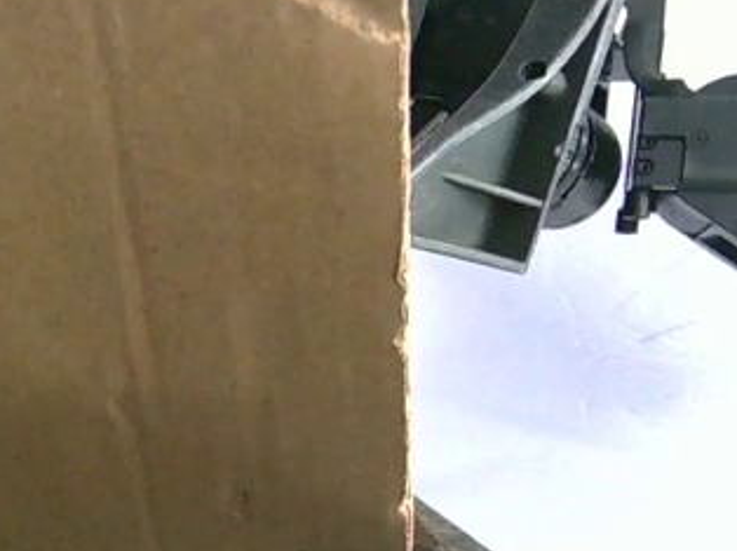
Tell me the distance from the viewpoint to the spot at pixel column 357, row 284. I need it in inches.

3.8 inches

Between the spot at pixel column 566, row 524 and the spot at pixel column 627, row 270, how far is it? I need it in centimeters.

18.9 centimeters

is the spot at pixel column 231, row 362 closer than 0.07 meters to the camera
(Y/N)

N

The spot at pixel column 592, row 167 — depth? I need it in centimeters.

41.8 centimeters

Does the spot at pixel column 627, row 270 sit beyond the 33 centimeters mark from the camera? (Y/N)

Y

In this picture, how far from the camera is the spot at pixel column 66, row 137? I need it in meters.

0.091 meters

